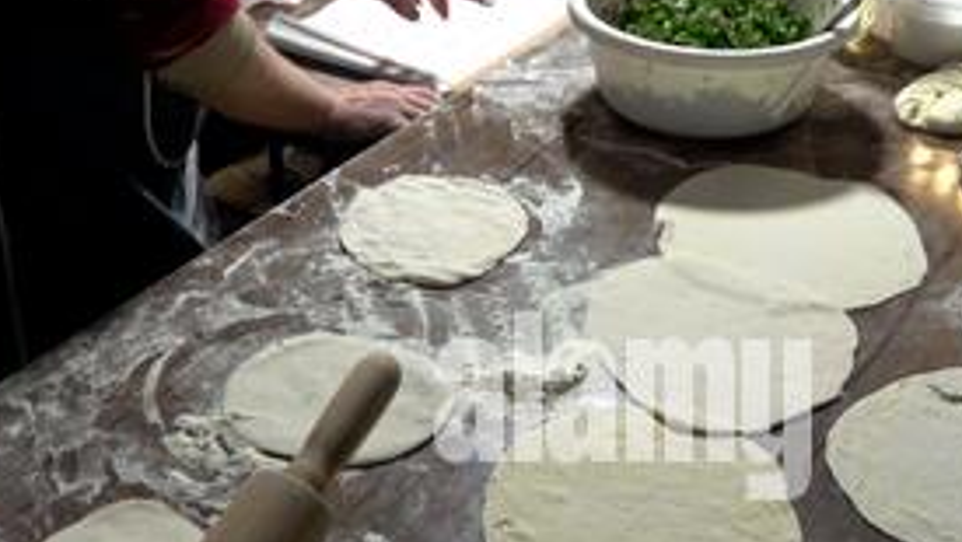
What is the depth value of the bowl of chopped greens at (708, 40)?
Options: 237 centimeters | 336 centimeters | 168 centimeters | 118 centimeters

168 centimeters

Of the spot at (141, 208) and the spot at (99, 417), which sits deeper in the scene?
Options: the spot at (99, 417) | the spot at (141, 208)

the spot at (141, 208)

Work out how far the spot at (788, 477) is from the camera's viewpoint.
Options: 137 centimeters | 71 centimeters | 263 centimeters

137 centimeters

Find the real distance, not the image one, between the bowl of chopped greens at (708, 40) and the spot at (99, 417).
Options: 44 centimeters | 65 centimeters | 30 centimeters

65 centimeters

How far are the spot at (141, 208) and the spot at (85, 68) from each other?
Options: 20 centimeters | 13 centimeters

13 centimeters

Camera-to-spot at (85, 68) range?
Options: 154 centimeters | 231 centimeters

154 centimeters

